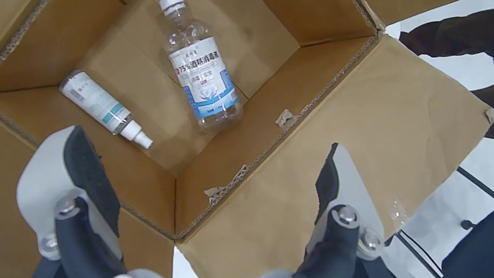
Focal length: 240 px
required jaw opening for the small white spray bottle @ (100, 107): 3.8 centimeters
the small white spray bottle @ (100, 107) long side: 14.2 centimeters
